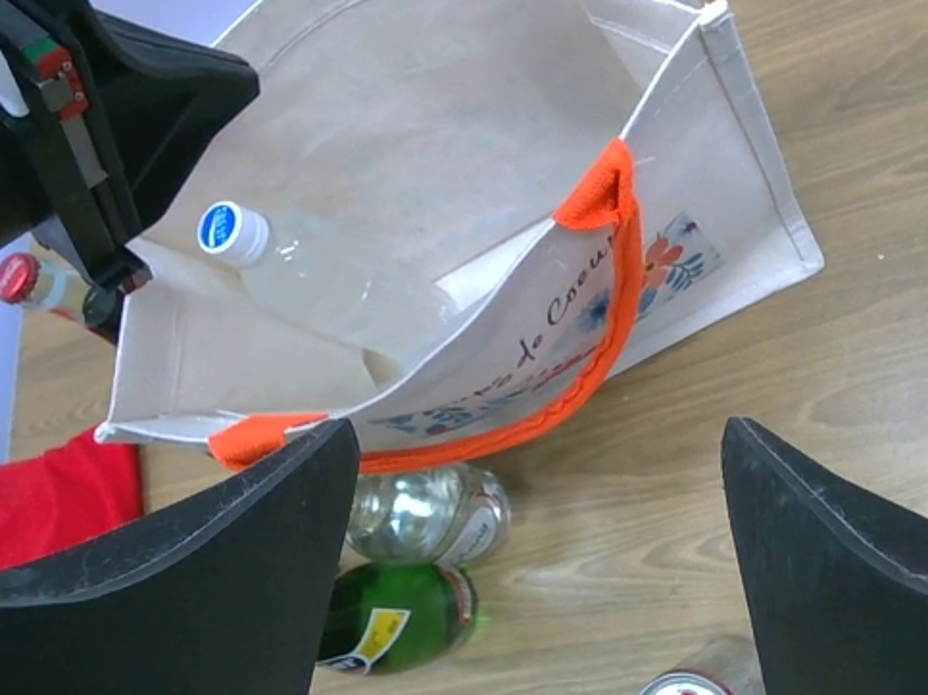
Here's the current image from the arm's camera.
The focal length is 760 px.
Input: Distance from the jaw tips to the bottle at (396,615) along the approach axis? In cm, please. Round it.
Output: 7
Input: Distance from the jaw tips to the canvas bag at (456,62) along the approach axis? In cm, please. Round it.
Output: 29
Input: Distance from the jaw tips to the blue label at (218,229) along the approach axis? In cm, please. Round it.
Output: 22
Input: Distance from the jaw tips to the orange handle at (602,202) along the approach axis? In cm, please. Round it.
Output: 14
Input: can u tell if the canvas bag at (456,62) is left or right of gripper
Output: left
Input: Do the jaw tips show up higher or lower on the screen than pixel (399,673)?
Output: higher
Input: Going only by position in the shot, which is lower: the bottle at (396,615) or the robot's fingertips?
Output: the bottle at (396,615)
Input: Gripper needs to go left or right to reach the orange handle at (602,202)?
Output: right
